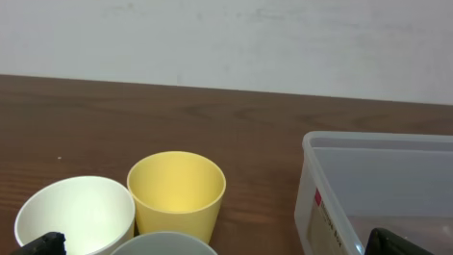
[request] If a divider is placed between the white cup at column 83, row 208 and the yellow cup at column 174, row 180, on which side of it in the image does the yellow cup at column 174, row 180 end up, left or right?
[reply] right
[request] Which way, right or left, should the robot turn its wrist to bring the container at column 424, row 187 to the middle of the picture?
[reply] right
[request] Were the white cup at column 83, row 208 swapped with the yellow cup at column 174, row 180, would the white cup at column 83, row 208 move toward the right side of the frame?
[reply] yes
[request] Which border of the image, right or left, is nearer to the container at column 424, row 187?
[reply] right
